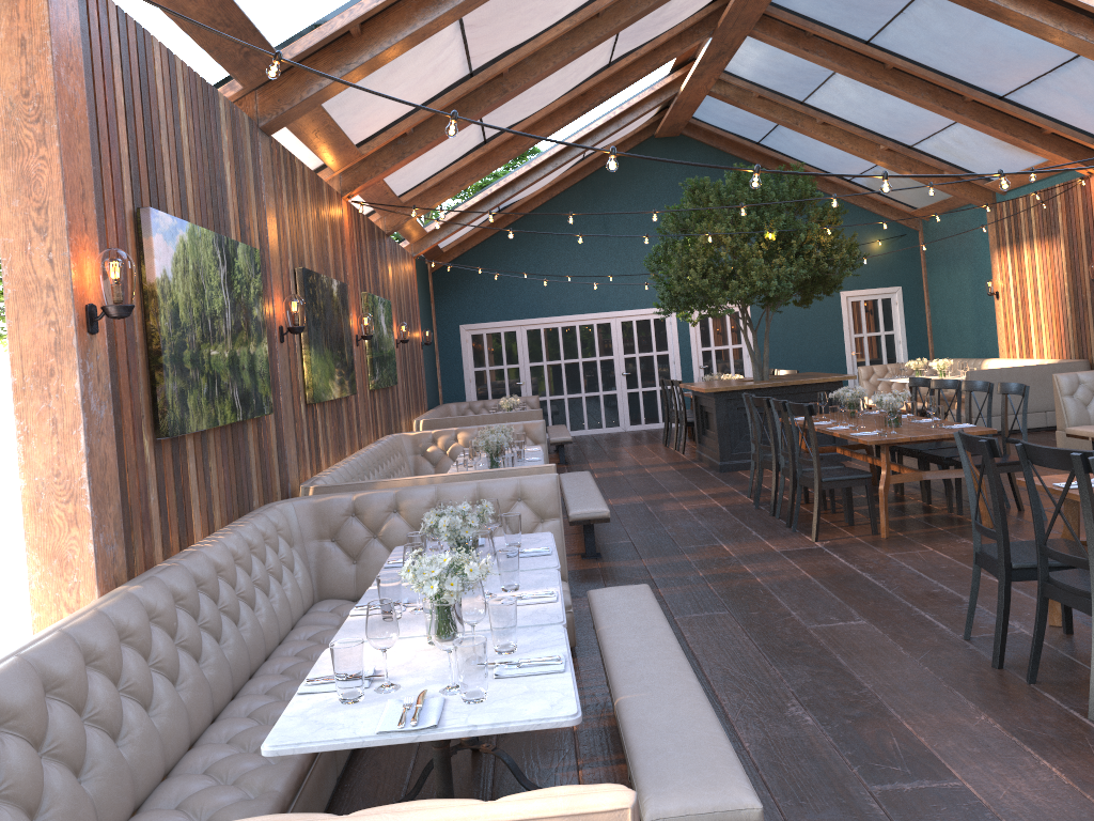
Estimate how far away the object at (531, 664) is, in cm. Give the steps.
Edge pixels: (491, 670), (565, 663)
Actual size ≈ 21.3 cm
Apparent size = √((565 − 491)² + (670 − 663)²) = 74 px
Focal length ≈ 950 px
Distance from the camera = focal length × actual size / apparent size = 950 × 21.3 / 74 = 273.4 cm
